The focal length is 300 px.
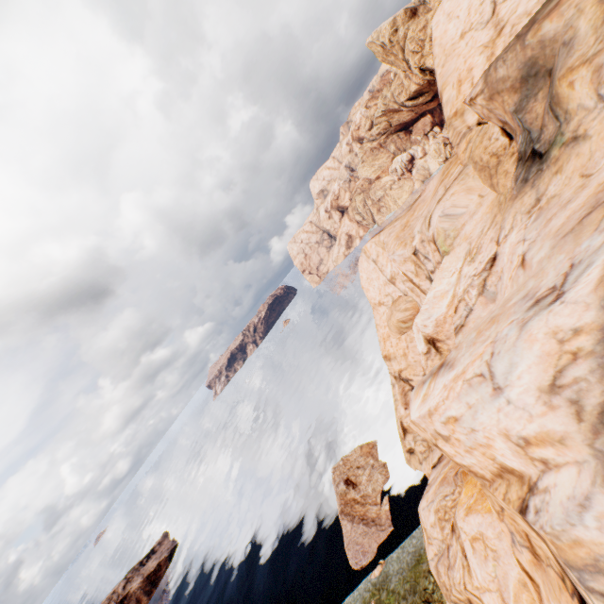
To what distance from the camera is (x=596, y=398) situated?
4.84m

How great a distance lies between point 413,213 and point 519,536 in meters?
21.9

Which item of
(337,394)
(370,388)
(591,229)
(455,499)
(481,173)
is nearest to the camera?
(591,229)

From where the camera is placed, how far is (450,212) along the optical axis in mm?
17312

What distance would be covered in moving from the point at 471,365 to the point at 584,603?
16.3 feet

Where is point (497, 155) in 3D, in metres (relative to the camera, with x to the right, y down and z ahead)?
(9.46, -7.09, 14.59)

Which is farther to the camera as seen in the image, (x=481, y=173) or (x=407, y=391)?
(x=407, y=391)

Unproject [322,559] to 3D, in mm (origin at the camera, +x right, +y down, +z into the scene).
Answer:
(2438, 30896, 36281)

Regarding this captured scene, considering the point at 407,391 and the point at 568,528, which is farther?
the point at 407,391

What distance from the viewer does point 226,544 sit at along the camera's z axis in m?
59.2

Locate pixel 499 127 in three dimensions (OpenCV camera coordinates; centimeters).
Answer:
(972, -856, 1485)

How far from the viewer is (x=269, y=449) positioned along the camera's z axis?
72.2 metres

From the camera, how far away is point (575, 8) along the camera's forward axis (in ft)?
32.2

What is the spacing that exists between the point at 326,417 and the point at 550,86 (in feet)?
187

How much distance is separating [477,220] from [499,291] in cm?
562

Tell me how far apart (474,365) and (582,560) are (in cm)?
374

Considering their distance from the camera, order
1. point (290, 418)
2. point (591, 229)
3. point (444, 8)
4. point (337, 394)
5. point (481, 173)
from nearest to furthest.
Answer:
1. point (591, 229)
2. point (481, 173)
3. point (444, 8)
4. point (337, 394)
5. point (290, 418)

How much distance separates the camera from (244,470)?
252 ft

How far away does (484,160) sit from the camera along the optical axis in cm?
1559

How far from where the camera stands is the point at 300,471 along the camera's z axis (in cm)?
5372

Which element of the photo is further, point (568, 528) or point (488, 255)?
point (488, 255)

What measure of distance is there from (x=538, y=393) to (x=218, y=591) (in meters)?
67.3

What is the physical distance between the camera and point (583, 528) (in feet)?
15.7
